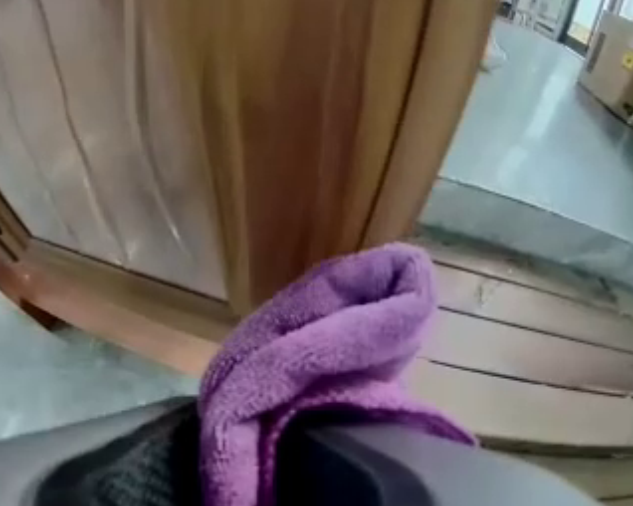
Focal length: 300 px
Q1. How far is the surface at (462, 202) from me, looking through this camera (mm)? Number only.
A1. 573

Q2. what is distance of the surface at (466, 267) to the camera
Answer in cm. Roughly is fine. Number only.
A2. 57

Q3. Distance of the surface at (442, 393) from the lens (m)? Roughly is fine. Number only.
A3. 0.42

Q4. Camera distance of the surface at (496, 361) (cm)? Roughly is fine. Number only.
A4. 46

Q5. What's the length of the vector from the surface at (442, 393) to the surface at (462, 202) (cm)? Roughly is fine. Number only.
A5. 35

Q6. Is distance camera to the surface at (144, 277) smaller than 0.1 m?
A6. No

